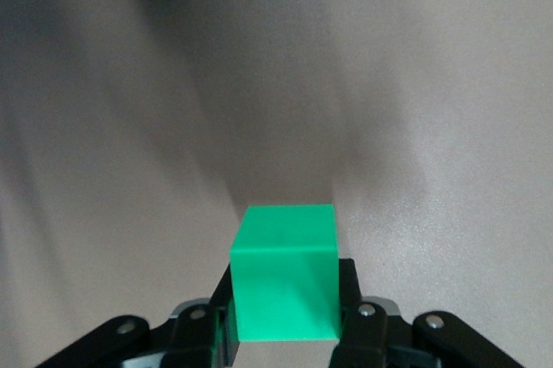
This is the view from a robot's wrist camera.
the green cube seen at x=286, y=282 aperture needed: 3.4cm
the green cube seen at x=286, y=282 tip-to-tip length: 5.1cm
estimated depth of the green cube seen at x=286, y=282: 12.4cm
